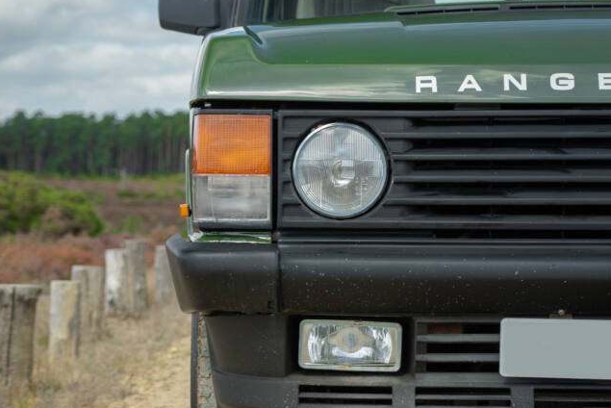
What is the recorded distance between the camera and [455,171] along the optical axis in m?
2.13

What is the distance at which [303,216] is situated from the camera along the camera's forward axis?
2.15 m

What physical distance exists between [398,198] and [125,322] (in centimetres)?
894

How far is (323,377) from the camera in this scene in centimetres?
216

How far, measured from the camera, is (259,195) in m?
2.15

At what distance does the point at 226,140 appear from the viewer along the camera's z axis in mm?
2169

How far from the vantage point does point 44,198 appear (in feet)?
71.3

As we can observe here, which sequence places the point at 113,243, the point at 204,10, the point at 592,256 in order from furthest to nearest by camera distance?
the point at 113,243
the point at 204,10
the point at 592,256

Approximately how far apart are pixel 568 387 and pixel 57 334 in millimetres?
6212

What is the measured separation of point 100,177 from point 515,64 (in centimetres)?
7756

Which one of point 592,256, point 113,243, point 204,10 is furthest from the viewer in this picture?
point 113,243

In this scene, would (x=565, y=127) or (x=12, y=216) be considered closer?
(x=565, y=127)

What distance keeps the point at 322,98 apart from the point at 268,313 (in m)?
0.54

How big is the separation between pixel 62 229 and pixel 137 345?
1279 centimetres

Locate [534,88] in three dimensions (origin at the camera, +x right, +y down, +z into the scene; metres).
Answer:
(0.55, -0.28, 2.11)

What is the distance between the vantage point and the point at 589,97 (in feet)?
6.88

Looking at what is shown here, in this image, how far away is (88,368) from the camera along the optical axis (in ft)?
23.8

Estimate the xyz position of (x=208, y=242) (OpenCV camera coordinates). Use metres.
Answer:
(-0.24, 0.09, 2.14)

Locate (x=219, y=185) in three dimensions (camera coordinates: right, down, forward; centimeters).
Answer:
(-21, -5, 218)

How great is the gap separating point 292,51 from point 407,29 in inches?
13.2

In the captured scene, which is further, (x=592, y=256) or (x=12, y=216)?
(x=12, y=216)

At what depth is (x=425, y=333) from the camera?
6.97 feet
